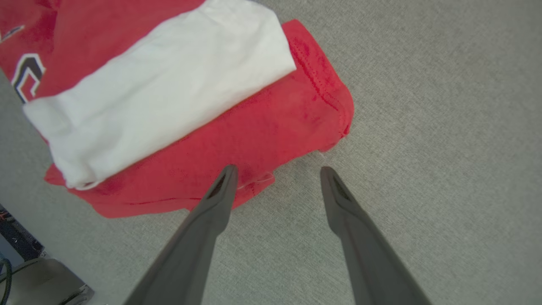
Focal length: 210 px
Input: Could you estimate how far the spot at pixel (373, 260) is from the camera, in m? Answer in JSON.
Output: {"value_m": 0.062}
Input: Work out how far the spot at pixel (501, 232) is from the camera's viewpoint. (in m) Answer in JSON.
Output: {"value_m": 0.161}
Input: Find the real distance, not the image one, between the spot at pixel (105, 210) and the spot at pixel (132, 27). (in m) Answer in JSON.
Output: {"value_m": 0.132}
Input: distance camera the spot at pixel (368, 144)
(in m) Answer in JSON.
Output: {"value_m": 0.155}
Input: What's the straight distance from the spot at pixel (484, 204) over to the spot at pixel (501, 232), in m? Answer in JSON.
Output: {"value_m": 0.031}
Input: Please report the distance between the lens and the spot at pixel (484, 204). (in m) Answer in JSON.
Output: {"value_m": 0.159}
